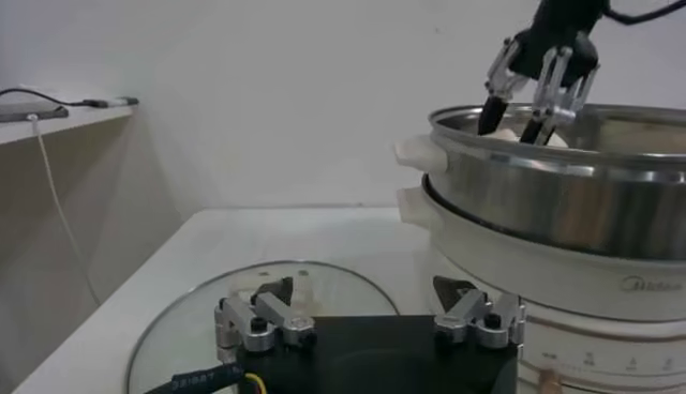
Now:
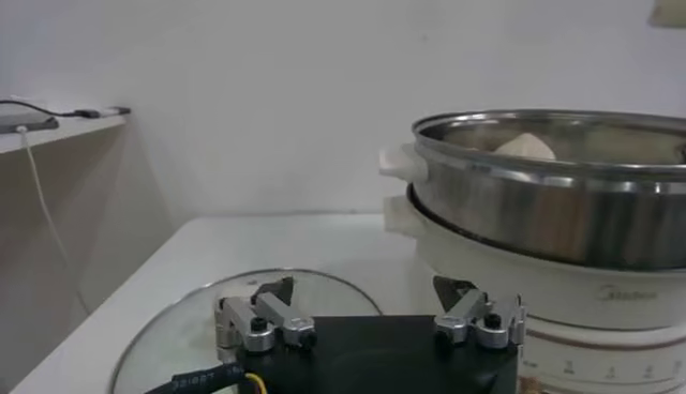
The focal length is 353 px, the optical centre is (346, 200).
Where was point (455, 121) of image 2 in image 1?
[471, 113]
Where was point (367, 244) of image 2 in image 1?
[376, 237]
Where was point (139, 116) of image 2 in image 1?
[147, 107]
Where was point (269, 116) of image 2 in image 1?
[278, 108]
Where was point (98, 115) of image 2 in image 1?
[106, 104]
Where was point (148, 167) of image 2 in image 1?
[155, 158]
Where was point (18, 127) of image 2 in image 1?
[29, 116]
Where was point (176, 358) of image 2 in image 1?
[190, 347]
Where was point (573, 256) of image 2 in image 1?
[598, 246]
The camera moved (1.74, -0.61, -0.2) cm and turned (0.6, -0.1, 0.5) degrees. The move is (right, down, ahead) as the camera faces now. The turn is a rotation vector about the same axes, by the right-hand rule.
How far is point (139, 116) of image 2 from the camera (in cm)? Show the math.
In image 1: (147, 107)
Lens distortion: small
Corrected for the turn = (147, 107) rotated by (-0.6, 0.1, -0.5) degrees = (148, 113)
Disparity in x = 148 - 139 = 9 px, too small to triangulate
Depth by eye ≈ 65.3 cm
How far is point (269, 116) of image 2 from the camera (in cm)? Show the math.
In image 1: (278, 108)
Lens distortion: small
Corrected for the turn = (278, 108) rotated by (-0.6, 0.1, -0.5) degrees = (278, 113)
Disparity in x = 278 - 269 = 9 px, too small to triangulate
Depth by eye ≈ 65.2 cm
